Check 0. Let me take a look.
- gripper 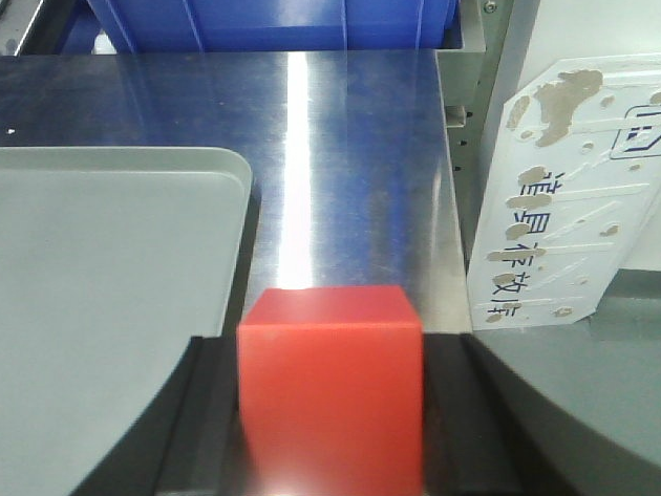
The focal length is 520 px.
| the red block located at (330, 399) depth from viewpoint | 94 millimeters |
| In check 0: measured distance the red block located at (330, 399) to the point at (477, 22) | 482 millimeters |
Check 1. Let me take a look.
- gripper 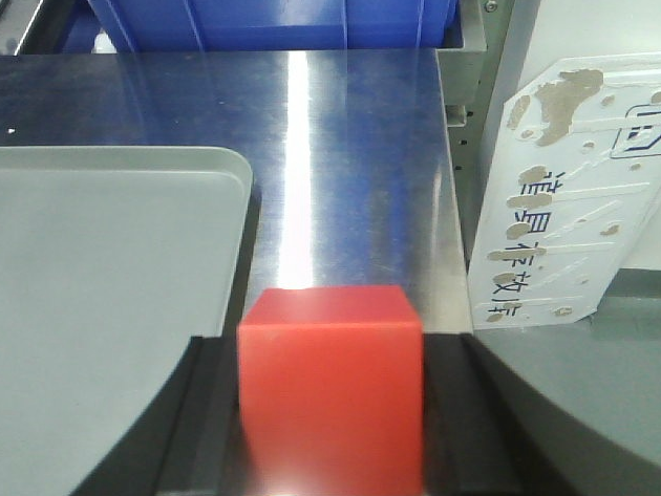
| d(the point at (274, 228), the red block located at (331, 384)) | 258 millimeters |
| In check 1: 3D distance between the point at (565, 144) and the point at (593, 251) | 283 millimeters |
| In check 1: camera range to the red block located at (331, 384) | 94 millimeters |
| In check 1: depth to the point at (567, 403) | 1044 millimeters |
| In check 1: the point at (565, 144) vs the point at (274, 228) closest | the point at (274, 228) |
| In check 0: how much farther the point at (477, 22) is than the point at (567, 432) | 411 millimeters |
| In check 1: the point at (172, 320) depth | 303 millimeters |
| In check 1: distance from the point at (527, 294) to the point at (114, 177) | 887 millimeters |
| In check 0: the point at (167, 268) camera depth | 325 millimeters |
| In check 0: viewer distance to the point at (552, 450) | 71 millimeters |
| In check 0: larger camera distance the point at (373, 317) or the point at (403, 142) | the point at (403, 142) |
